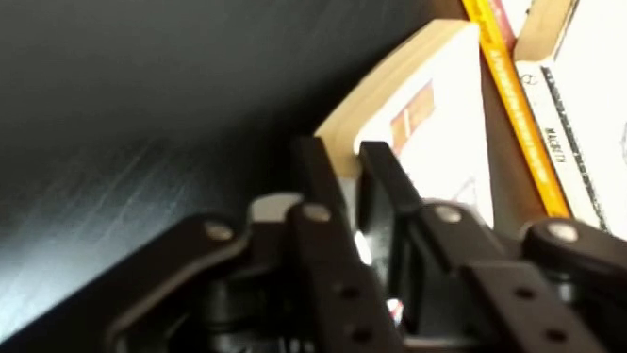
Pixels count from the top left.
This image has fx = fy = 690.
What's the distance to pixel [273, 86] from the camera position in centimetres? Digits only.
20.1
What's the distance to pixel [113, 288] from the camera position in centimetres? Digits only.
10.3
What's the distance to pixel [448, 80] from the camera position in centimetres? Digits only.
22.2
